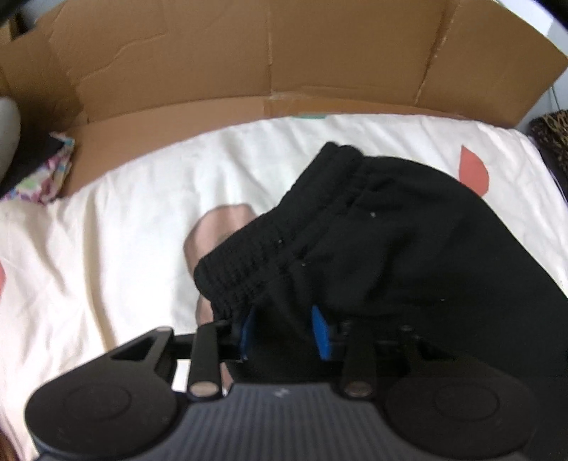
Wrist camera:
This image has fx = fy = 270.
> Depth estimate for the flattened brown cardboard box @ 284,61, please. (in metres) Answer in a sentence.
Seen from the camera, the flattened brown cardboard box @ 284,61 lies at a depth of 0.263 metres.
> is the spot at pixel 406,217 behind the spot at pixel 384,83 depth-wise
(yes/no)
no
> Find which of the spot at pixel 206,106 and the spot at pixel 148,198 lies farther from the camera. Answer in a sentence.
Given the spot at pixel 206,106 and the spot at pixel 148,198, the farther one from the lens is the spot at pixel 206,106.
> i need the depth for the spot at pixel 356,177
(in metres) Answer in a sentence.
In this image, the depth of the spot at pixel 356,177 is roughly 0.164 metres.
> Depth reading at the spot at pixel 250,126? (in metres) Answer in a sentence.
From where the picture was taken, the spot at pixel 250,126 is about 0.253 metres away.
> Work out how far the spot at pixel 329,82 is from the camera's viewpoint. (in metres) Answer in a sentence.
Seen from the camera, the spot at pixel 329,82 lies at a depth of 0.288 metres.
